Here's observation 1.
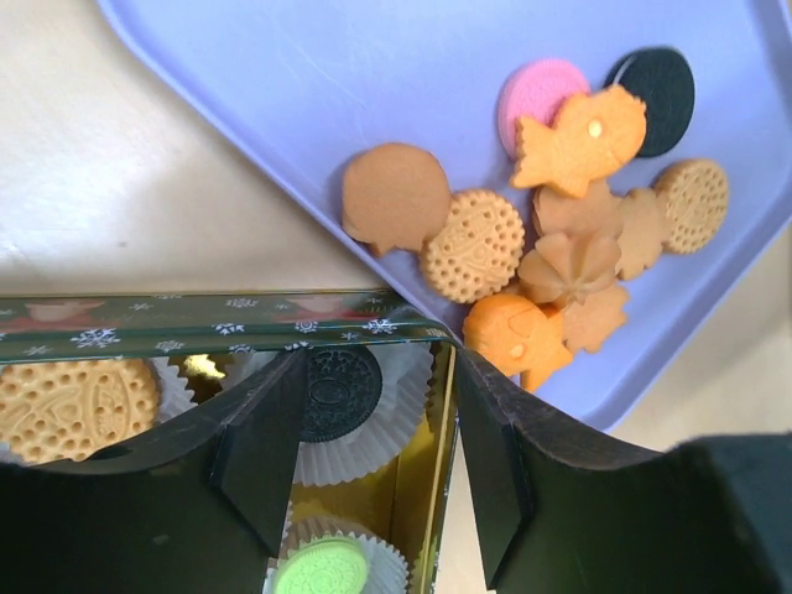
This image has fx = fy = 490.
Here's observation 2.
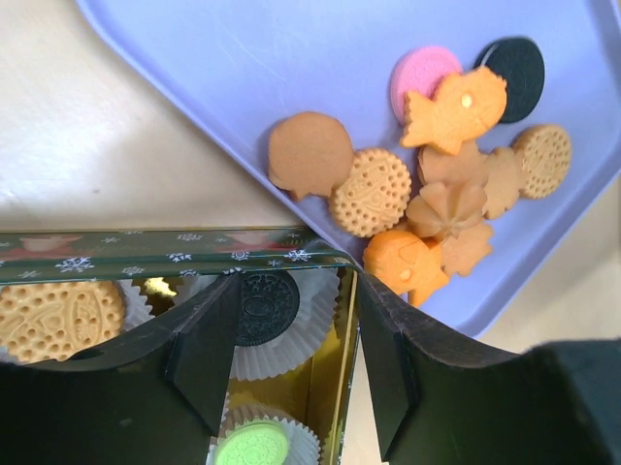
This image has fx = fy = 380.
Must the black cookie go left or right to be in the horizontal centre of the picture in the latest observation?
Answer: left
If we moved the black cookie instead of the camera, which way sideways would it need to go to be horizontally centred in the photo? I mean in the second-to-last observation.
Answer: left
